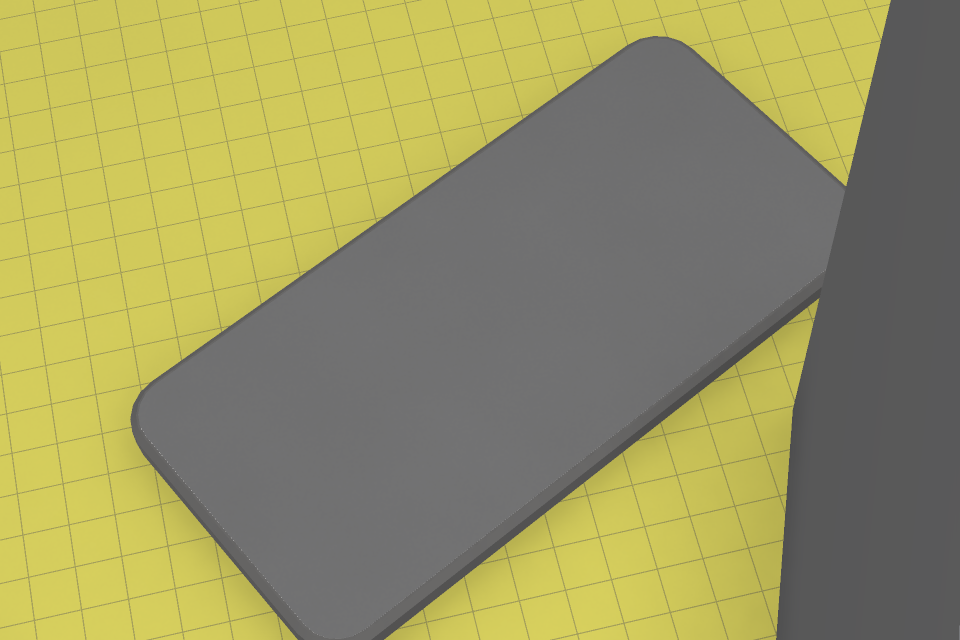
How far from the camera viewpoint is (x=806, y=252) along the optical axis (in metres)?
0.451

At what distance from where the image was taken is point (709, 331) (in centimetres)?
44.2

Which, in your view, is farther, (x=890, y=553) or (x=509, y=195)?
(x=509, y=195)

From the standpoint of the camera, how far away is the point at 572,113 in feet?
1.545

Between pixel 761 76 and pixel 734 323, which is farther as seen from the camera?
pixel 761 76

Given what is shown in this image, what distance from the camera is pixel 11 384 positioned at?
1.475ft

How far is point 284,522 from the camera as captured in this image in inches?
16.64

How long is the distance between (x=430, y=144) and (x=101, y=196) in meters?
0.077

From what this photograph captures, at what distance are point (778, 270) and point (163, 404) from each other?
13.7 centimetres

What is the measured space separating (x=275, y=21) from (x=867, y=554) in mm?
271

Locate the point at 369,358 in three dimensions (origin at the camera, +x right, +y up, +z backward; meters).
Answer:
(-0.024, -0.008, -0.441)

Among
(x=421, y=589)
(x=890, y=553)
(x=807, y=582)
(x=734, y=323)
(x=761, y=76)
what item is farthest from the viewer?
(x=761, y=76)

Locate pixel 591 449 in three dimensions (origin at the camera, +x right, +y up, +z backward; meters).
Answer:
(0.023, -0.027, -0.429)

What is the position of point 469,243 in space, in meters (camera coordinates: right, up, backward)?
(-0.002, 0.017, -0.455)

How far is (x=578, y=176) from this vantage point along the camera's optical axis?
0.463 meters

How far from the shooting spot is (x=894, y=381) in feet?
0.844

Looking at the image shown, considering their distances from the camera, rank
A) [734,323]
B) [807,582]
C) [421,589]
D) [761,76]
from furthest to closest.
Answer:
[761,76], [734,323], [421,589], [807,582]

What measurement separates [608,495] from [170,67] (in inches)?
6.00

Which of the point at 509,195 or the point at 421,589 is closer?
the point at 421,589

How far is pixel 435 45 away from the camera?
0.492 metres

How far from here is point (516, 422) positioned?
17.03 inches

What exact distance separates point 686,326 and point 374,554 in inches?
3.33

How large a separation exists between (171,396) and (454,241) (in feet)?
0.234
